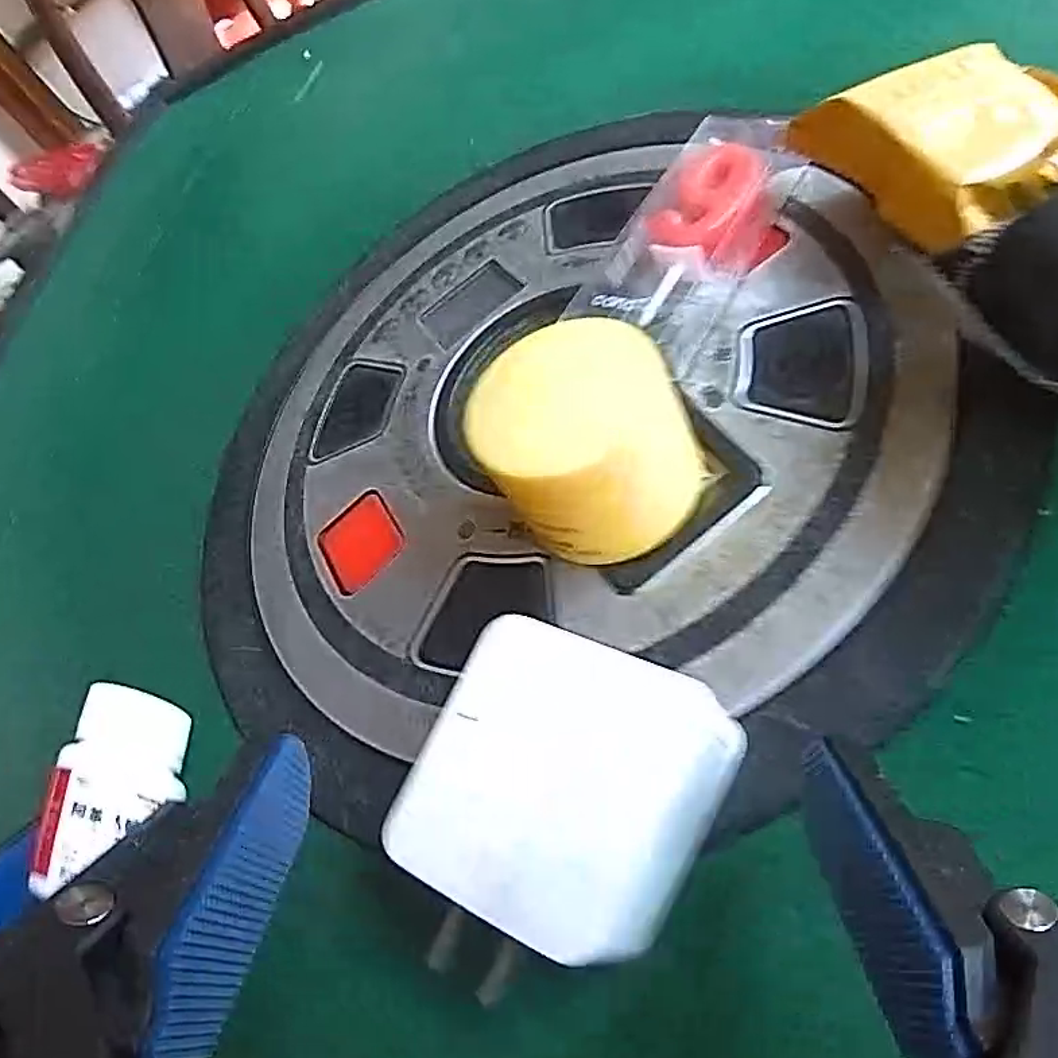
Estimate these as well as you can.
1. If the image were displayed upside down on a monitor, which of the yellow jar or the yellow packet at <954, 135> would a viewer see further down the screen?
The yellow packet.
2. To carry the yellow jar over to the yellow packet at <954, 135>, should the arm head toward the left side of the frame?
No.
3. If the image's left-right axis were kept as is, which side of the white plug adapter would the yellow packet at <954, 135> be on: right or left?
Right.
